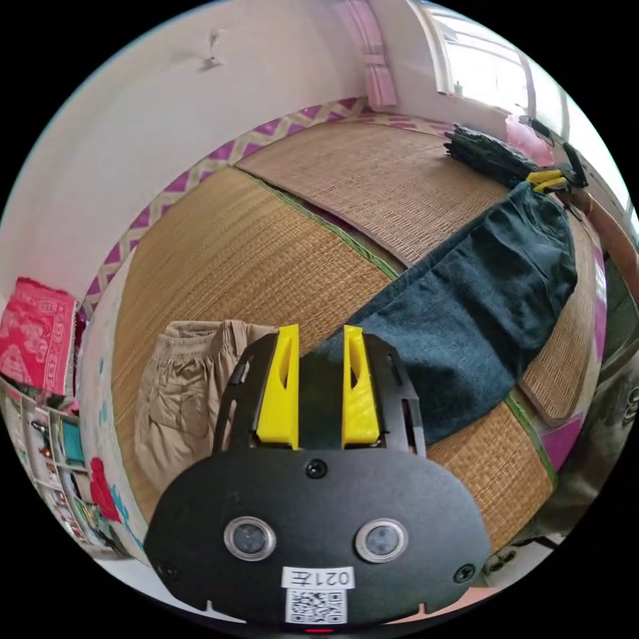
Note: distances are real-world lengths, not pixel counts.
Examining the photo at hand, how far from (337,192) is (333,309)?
16.37 inches

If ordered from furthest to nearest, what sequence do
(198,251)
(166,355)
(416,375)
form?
(198,251) → (166,355) → (416,375)

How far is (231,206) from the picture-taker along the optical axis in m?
0.652

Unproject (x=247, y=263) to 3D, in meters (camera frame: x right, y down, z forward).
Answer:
(-0.204, -0.167, 0.470)

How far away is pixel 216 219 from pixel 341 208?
1.786 ft

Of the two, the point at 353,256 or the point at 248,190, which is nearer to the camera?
the point at 353,256

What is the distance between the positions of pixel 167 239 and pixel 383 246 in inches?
43.11

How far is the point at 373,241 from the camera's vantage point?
1.323 feet

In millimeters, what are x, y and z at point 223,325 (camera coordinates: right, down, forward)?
(-195, -1, 337)

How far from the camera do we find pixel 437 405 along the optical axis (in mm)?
241

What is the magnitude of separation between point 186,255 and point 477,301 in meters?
0.926

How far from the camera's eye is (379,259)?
379mm

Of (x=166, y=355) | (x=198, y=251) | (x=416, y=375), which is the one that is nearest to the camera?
(x=416, y=375)

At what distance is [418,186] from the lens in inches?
17.36

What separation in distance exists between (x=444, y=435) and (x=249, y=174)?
4.344 feet

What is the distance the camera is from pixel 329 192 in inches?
20.24

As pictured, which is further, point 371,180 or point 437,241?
point 371,180

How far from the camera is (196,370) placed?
13.82 inches

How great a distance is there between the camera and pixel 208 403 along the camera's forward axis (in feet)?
0.941

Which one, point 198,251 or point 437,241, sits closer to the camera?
point 437,241

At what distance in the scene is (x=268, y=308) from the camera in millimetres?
403

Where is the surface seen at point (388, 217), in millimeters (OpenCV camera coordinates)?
(163, -269, 409)

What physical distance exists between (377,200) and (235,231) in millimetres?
461
